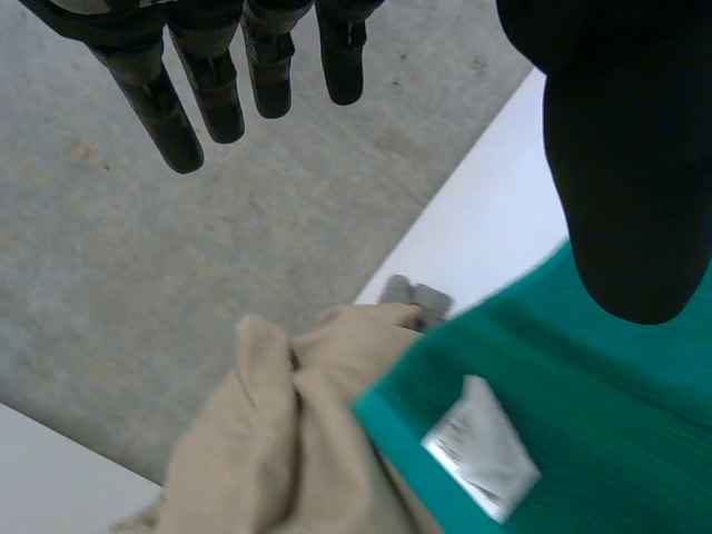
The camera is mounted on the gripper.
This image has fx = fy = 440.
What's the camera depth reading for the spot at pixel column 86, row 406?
59.0 cm

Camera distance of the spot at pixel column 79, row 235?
55.9 cm

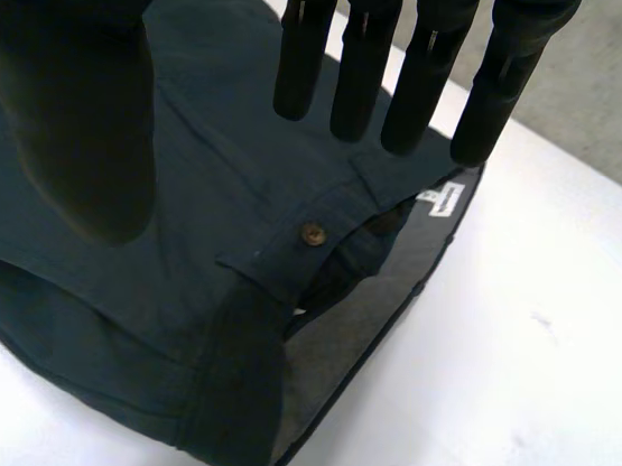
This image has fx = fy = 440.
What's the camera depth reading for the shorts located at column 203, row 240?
26.3 cm

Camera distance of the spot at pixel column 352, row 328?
28.7 cm

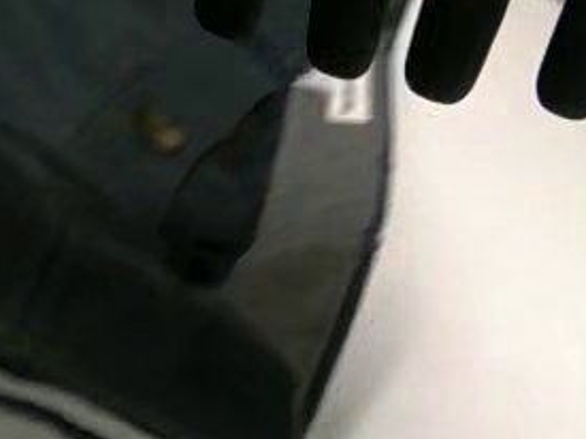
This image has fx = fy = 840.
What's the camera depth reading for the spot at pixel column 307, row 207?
32.0 cm

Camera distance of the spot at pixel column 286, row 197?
31.8 cm

